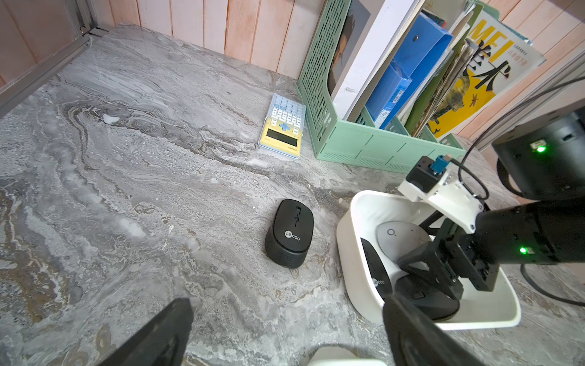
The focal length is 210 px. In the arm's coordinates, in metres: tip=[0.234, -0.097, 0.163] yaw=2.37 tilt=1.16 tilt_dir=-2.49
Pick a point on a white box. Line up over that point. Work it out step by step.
White box: pixel (488, 309)
Going straight down, the gripper lands at: (241, 334)
Error right in the picture ≈ 0.326 m
Error up in the picture ≈ 0.030 m
Picture right, in the arm's axes = (cos(yaw), sin(yaw)) = (cos(2.37), sin(2.37)) = (-0.717, 0.697)
Picture up, in the arm's axes = (-sin(yaw), cos(yaw)) = (-0.697, -0.717)
Move = error right × picture right + error up × picture up = 0.326 × (-0.717, 0.697) + 0.030 × (-0.697, -0.717) = (-0.255, 0.206) m
Target = tip + move = (0.234, -0.097) + (-0.255, 0.206) = (-0.021, 0.109) m
Length of the move = √((-0.255)² + 0.206²) = 0.328 m
Lined up already (within 0.02 m)? 0.328 ≥ 0.02, so no
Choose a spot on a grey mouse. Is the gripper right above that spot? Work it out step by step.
Grey mouse: pixel (399, 235)
Going straight down, the gripper lands at: (241, 334)
Error right in the picture ≈ 0.216 m
Error up in the picture ≈ 0.118 m
Picture right, in the arm's axes = (cos(yaw), sin(yaw)) = (cos(2.37), sin(2.37)) = (-0.717, 0.697)
Picture up, in the arm's axes = (-sin(yaw), cos(yaw)) = (-0.697, -0.717)
Move = error right × picture right + error up × picture up = 0.216 × (-0.717, 0.697) + 0.118 × (-0.697, -0.717) = (-0.237, 0.066) m
Target = tip + move = (0.234, -0.097) + (-0.237, 0.066) = (-0.003, -0.031) m
Length of the move = √((-0.237)² + 0.066²) = 0.246 m
Lined up (within 0.02 m)? 0.246 ≥ 0.02, so no
